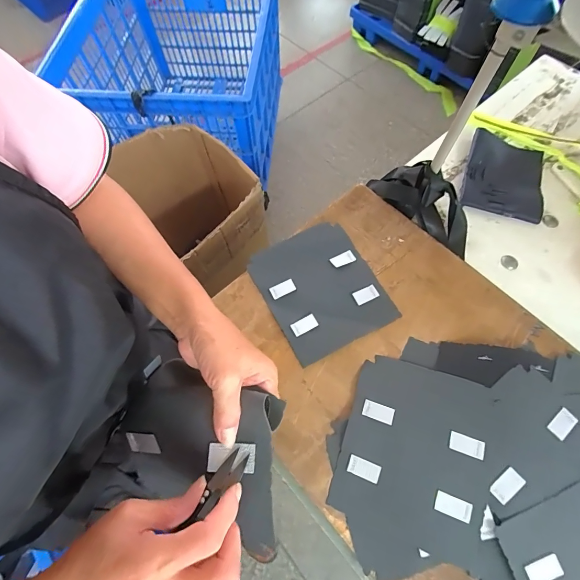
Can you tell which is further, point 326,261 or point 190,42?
point 190,42

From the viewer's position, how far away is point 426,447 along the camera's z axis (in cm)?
39.7

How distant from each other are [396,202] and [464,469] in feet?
1.295

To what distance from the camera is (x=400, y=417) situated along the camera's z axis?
0.413 meters

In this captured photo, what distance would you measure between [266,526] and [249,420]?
0.245 ft

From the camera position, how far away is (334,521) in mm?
390

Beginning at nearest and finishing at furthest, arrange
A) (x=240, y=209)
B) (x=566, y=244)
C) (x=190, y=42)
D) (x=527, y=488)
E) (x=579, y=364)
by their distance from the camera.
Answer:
1. (x=527, y=488)
2. (x=579, y=364)
3. (x=566, y=244)
4. (x=240, y=209)
5. (x=190, y=42)

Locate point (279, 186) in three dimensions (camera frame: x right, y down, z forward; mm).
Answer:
(-52, -532, 1711)

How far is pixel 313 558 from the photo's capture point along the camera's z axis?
3.363 ft

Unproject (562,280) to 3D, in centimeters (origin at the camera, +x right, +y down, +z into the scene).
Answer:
(41.8, -1.4, 51.1)

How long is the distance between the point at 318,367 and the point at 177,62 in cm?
231.6

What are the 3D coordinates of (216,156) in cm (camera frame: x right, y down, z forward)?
(-21.7, -39.4, 98.1)

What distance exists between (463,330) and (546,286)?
0.549ft

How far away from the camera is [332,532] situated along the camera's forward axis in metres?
0.392

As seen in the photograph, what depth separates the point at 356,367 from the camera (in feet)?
1.495

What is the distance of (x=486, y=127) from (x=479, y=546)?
2.180 feet

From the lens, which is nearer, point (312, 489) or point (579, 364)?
point (312, 489)

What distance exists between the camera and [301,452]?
1.374 feet

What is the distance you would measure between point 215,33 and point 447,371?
87.72 inches

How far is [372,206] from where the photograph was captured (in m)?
0.568

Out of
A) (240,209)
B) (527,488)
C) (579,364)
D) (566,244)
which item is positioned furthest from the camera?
(240,209)

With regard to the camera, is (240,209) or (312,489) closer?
(312,489)

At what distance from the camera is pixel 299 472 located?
411mm
